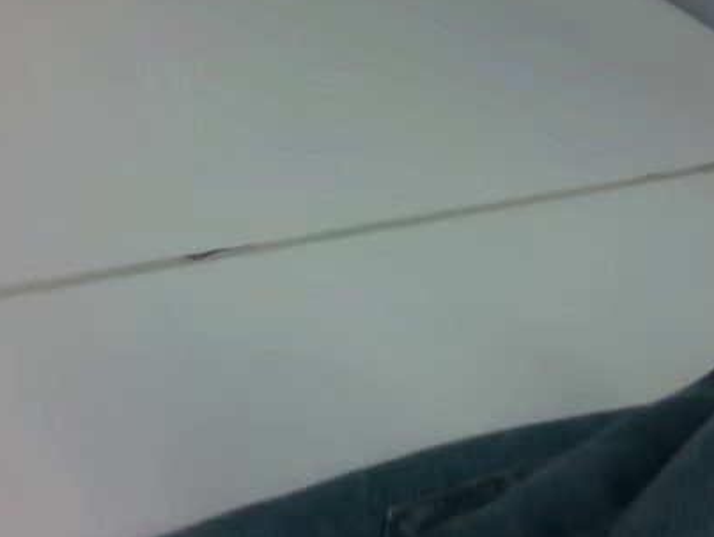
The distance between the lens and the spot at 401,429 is 32.2 cm.
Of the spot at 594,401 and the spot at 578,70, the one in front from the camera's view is the spot at 594,401.
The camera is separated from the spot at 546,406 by 34.9 cm.
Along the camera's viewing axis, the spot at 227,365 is 32.4 cm out.
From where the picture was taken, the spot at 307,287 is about 36.7 cm away.
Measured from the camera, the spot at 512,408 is 34.4 cm away.
